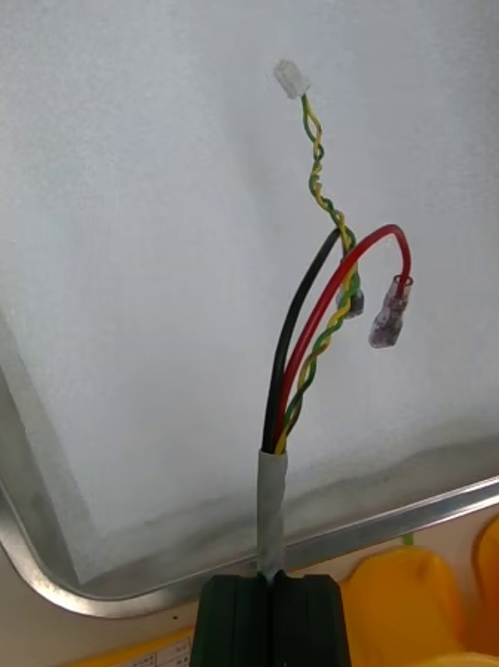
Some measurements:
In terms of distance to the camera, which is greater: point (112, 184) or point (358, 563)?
point (358, 563)
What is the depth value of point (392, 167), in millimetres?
208 mm
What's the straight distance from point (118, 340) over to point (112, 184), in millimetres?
58 mm
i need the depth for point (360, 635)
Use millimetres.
226 mm
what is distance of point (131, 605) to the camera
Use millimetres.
229 mm
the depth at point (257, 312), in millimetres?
222 mm
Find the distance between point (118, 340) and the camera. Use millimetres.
224 mm
